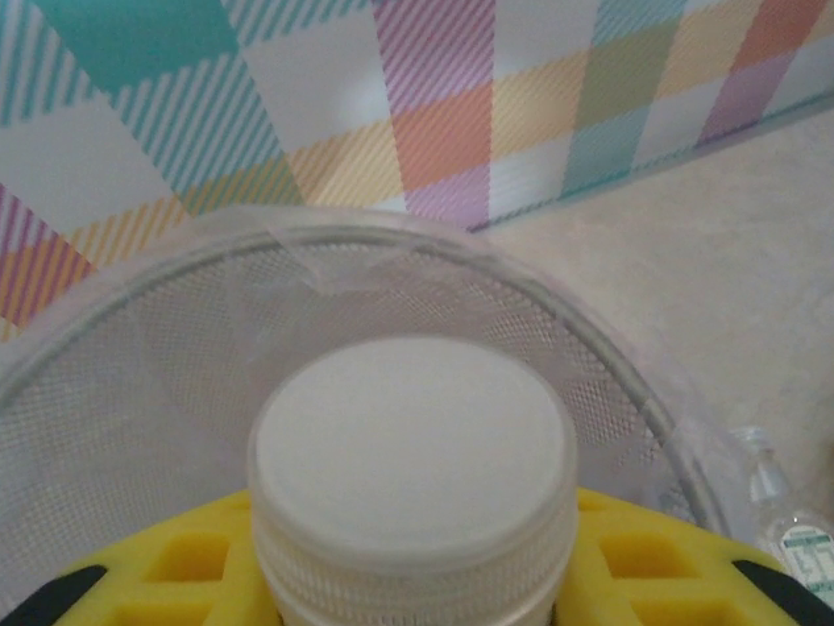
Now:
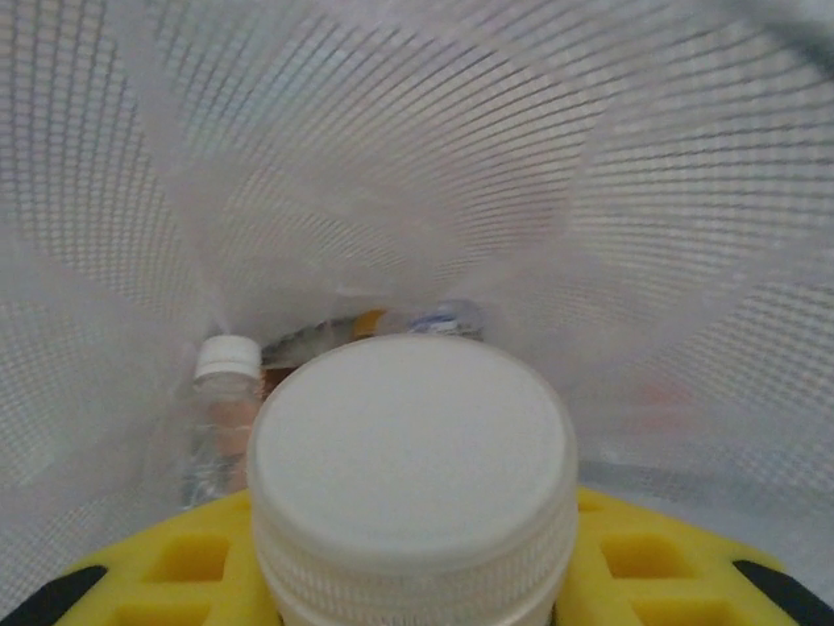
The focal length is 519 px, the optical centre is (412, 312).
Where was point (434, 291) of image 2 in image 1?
hidden
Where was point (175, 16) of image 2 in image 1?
[252, 294]
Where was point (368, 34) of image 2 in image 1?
[338, 291]
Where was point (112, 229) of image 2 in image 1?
[214, 395]
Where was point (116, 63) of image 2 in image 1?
[224, 315]
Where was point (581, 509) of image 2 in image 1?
on the gripper
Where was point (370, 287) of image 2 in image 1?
hidden
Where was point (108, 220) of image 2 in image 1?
[212, 390]
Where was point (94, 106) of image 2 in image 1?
[212, 334]
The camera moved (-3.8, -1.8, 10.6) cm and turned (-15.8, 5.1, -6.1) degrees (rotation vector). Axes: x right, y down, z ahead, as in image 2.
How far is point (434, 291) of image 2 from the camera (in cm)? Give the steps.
Match in image 1: hidden, so can't triangulate
Estimated depth ≈ 23.1 cm
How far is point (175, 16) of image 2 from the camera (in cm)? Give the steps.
Match in image 1: (252, 294)
Lens distortion: small
Corrected for the turn = (252, 294) rotated by (15.8, -5.1, 6.1) degrees = (200, 121)
Disparity in y = 121 - 16 = 105 px
Pixels from centre = 121 - 312 = -191 px
Depth = (focal length * move down - pixels from centre * move ahead) / disparity = (519 * (-1.8) - (-191) * 10.6) / 105 = (-934.2 - (-2024.6)) / 105 = 1090.4 / 105 = 10.4 cm
